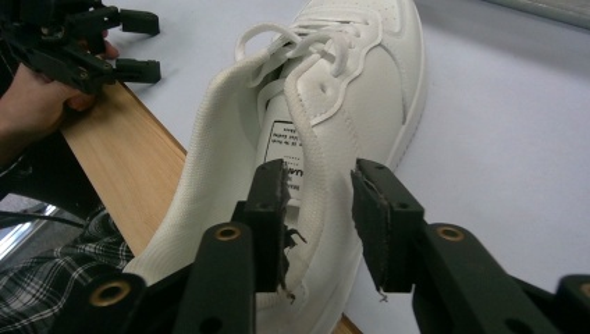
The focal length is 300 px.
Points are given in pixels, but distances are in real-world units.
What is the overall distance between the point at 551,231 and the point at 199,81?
0.981ft

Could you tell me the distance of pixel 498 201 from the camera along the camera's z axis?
178mm

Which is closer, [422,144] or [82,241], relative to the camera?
[422,144]

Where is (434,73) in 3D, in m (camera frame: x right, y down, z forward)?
(0.107, -0.072, 0.228)

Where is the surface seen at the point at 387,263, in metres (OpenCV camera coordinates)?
(0.024, 0.025, 0.077)

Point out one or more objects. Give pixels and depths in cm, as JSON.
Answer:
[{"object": "sneaker", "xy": [362, 68], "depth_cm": 15.5}]

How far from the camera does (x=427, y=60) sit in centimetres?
23.4

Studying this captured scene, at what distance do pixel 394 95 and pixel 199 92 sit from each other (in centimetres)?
19.6

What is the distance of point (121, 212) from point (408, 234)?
0.916ft

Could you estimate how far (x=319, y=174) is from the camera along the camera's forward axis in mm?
115

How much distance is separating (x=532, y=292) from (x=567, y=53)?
22.4cm

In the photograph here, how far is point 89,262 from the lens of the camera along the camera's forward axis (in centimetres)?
32.7

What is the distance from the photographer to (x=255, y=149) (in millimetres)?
183

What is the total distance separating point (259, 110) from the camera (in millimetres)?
180

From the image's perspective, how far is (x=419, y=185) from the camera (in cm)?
19.5

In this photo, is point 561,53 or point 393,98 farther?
point 561,53

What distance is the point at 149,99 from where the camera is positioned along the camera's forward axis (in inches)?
12.28
